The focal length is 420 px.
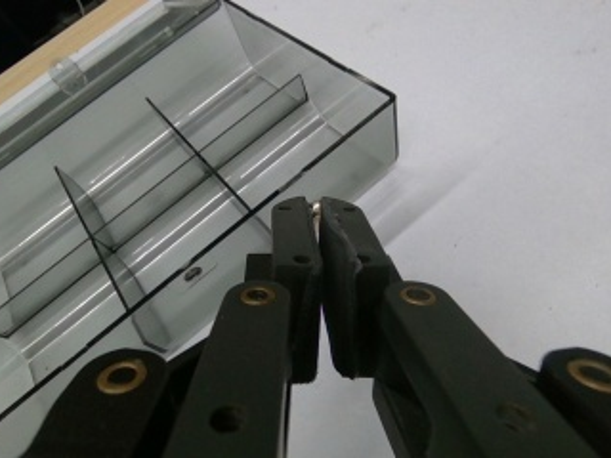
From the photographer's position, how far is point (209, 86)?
9.26 inches

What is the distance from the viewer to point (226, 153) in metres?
0.194

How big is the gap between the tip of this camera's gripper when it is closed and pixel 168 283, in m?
0.051

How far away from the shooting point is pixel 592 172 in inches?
6.28

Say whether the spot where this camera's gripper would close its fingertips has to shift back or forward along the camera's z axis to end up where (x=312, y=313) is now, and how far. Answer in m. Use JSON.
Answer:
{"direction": "back", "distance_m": 0.029}

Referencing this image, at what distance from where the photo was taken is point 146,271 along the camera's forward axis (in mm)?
184

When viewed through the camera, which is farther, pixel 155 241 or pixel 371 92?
pixel 155 241

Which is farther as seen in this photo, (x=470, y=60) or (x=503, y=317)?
(x=470, y=60)

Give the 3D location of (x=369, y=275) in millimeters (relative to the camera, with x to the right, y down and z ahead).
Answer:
(12, 9, 82)

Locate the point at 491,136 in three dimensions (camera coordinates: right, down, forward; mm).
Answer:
(78, -39, 178)

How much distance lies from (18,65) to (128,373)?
425 millimetres

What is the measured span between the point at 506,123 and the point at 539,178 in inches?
1.20

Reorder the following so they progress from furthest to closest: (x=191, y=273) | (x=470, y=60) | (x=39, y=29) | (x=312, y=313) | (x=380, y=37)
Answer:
1. (x=39, y=29)
2. (x=380, y=37)
3. (x=470, y=60)
4. (x=191, y=273)
5. (x=312, y=313)

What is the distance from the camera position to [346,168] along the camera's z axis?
0.498 feet

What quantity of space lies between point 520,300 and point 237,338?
11.5cm

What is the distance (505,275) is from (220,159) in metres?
0.128

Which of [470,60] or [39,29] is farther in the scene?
[39,29]

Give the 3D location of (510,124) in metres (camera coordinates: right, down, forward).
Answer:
(0.086, -0.044, 0.178)

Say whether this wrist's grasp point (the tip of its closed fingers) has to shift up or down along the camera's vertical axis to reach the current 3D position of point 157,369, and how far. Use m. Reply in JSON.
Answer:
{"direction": "down", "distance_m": 0.019}

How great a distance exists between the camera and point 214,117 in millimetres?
224

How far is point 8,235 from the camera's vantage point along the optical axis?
0.209 m

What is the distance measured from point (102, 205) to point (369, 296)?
178 millimetres

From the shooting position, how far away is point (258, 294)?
0.247 ft

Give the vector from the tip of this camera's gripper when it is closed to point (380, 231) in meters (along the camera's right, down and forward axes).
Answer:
(0.026, -0.001, 0.056)

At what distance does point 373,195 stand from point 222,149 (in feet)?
0.238

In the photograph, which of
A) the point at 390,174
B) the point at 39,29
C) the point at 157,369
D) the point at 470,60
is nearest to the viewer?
the point at 157,369

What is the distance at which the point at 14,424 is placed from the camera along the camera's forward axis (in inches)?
4.80
